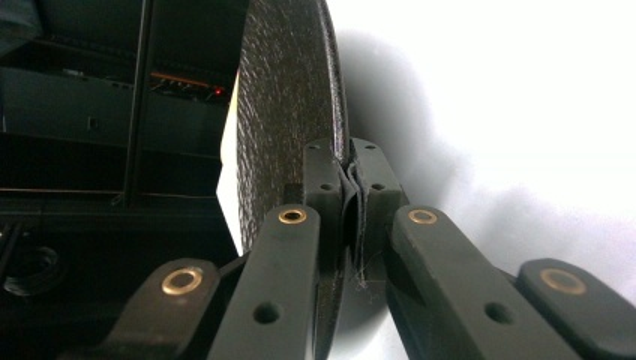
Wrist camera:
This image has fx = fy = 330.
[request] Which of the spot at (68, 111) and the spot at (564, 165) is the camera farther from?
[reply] spot at (68, 111)
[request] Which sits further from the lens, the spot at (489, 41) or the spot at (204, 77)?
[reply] spot at (204, 77)
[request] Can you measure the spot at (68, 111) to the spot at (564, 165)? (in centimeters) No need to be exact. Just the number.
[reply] 192
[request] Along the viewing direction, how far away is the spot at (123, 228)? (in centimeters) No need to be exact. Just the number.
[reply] 133
